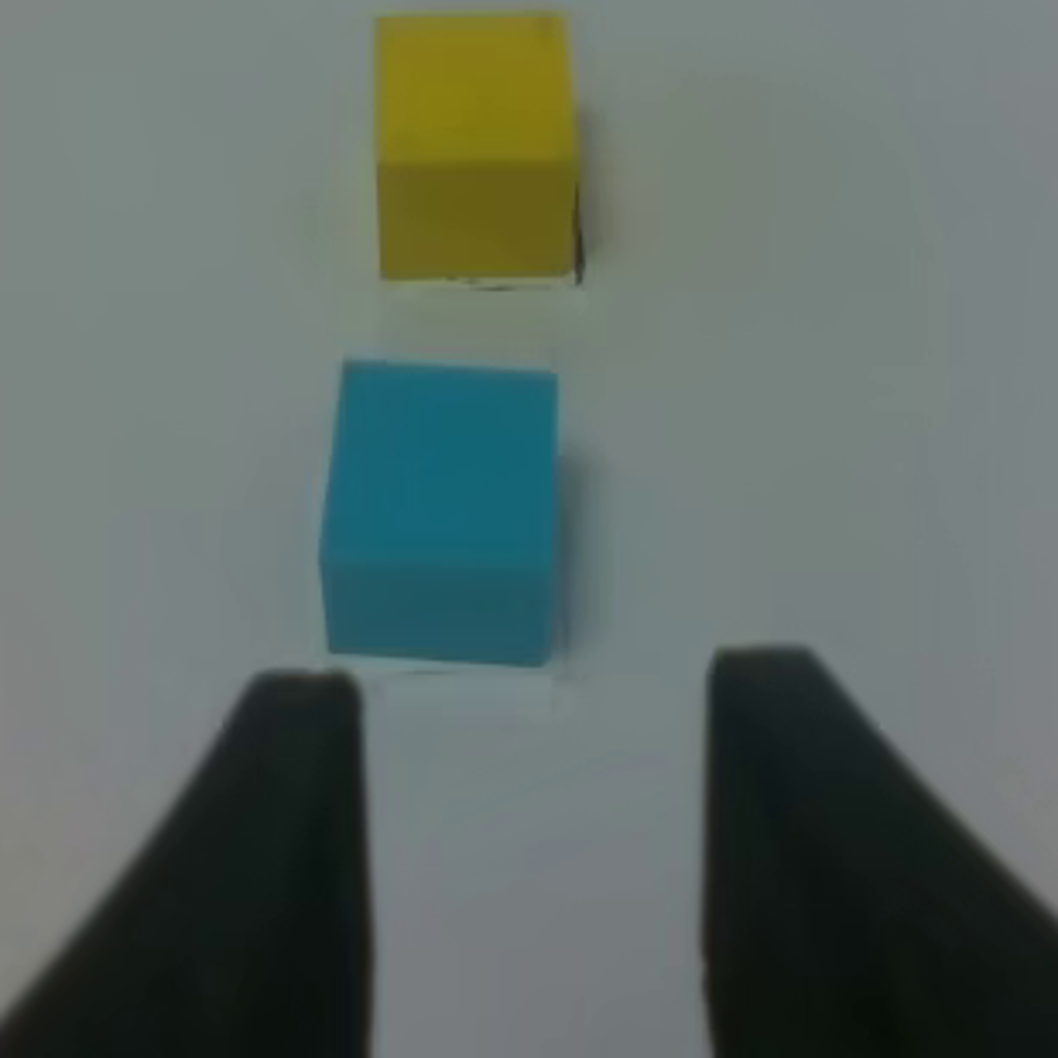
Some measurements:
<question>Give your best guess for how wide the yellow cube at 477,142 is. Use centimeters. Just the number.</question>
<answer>4.0</answer>
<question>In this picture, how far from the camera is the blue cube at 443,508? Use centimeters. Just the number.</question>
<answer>36.7</answer>
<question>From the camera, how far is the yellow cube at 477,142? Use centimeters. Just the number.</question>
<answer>41.8</answer>
